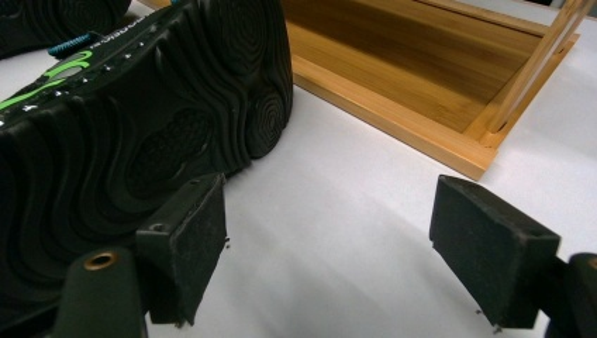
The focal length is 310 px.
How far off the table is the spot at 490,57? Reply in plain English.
Relative to the table, the height of the spot at 490,57 is 0.0 cm.
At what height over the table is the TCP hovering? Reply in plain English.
The fingertips are 4.1 cm off the table.
